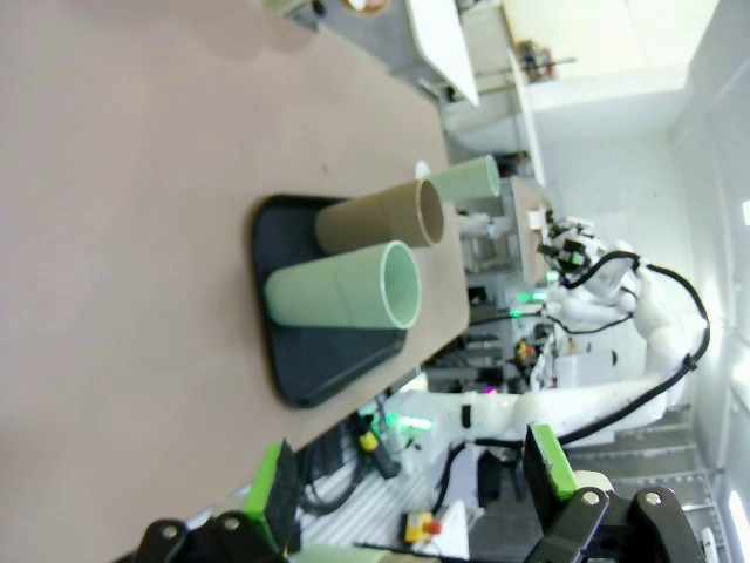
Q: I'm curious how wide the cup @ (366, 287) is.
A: 7.4 centimetres.
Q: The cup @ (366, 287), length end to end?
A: 16.9 centimetres.
